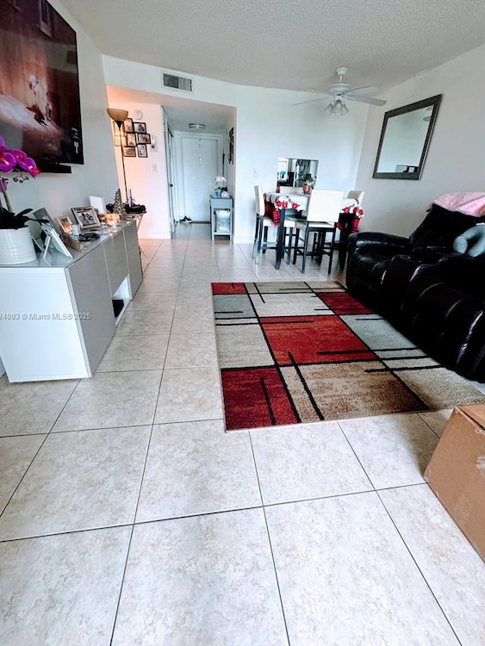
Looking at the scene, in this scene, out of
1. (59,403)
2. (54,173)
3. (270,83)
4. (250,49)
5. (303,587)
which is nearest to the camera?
(303,587)

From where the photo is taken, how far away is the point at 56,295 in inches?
58.2

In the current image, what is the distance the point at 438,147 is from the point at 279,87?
254 cm

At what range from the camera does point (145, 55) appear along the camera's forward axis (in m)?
3.33

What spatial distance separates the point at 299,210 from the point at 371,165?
186 centimetres

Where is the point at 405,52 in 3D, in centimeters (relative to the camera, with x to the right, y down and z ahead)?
(176, -291, 293)

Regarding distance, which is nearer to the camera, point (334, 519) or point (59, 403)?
point (334, 519)

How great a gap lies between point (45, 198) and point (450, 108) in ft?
13.7

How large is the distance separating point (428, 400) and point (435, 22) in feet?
10.6

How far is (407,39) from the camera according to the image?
266 cm

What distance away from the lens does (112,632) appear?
79 cm

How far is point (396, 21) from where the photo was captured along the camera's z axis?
238 centimetres

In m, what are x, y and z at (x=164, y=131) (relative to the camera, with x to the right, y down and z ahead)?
(-1.27, -3.13, 4.64)

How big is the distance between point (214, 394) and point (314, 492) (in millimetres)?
710

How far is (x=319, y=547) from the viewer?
963mm

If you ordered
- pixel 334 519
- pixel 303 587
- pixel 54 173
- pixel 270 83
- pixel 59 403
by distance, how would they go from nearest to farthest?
pixel 303 587, pixel 334 519, pixel 59 403, pixel 54 173, pixel 270 83

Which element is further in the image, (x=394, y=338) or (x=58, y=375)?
(x=394, y=338)

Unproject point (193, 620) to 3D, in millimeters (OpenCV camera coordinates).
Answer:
(-132, 812, 808)

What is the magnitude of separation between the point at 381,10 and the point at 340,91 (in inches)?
44.9

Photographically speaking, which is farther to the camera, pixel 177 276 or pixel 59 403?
pixel 177 276

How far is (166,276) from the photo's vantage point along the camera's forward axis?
11.4 feet

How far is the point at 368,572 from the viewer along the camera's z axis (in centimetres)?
90

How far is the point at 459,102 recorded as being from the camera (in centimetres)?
295
